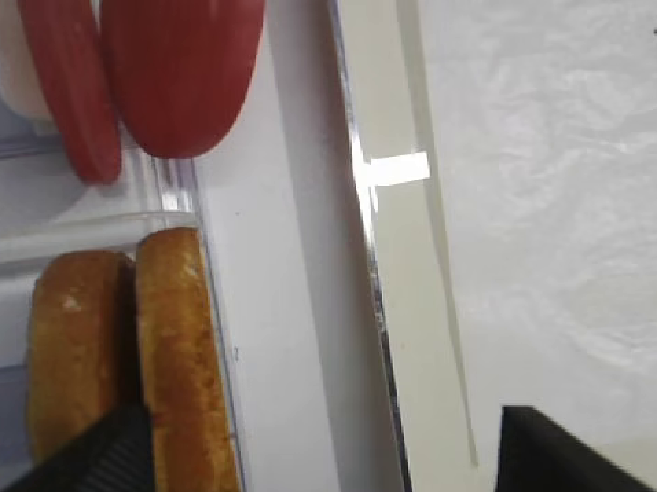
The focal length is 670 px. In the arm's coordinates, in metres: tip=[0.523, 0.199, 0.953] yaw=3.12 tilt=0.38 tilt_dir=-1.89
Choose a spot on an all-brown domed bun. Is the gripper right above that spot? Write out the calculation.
All-brown domed bun: at (195, 470)
Going straight down, the gripper lands at: (283, 369)
Offset right in the image ≈ -0.027 m
Offset up in the image ≈ -0.011 m
Image right, in the arm's axes = (cos(yaw), sin(yaw)) = (cos(3.12), sin(3.12)) = (-1.000, 0.022)
Image up, in the arm's axes = (-sin(yaw), cos(yaw)) = (-0.022, -1.000)
Move = offset right · image right + offset up · image up = -0.027 · (-1.000, 0.022) + (-0.011) · (-0.022, -1.000) = (0.027, 0.010) m
Target = tip + move = (0.523, 0.199) + (0.027, 0.010) = (0.550, 0.209) m
Distance to move = √(0.027² + 0.010²) = 0.029 m
Lined up (within 0.02 m)? 0.029 ≥ 0.02, so no
